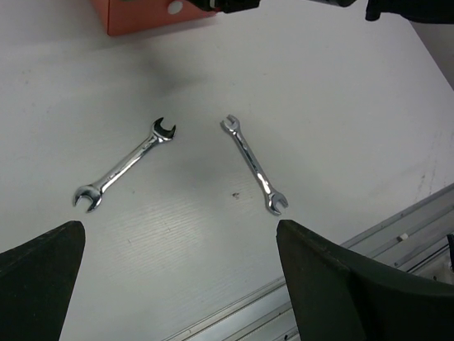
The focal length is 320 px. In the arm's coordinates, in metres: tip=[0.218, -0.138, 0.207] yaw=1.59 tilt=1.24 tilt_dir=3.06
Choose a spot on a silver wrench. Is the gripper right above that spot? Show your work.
Silver wrench: at (93, 191)
Where the gripper would land: (131, 270)
Error right in the picture ≈ -0.046 m
Error up in the picture ≈ 0.084 m
Picture right, in the arm's axes = (cos(yaw), sin(yaw)) = (cos(1.59), sin(1.59)) = (-0.019, 1.000)
Picture up, in the arm's axes = (-sin(yaw), cos(yaw)) = (-1.000, -0.019)
Move = error right × picture right + error up × picture up = -0.046 × (-0.019, 1.000) + 0.084 × (-1.000, -0.019) = (-0.083, -0.048) m
Goal = tip + move = (0.218, -0.138) + (-0.083, -0.048) = (0.135, -0.186) m
Distance to move = √((-0.083)² + (-0.048)²) = 0.096 m
Lined up (within 0.02 m)? 0.096 ≥ 0.02, so no
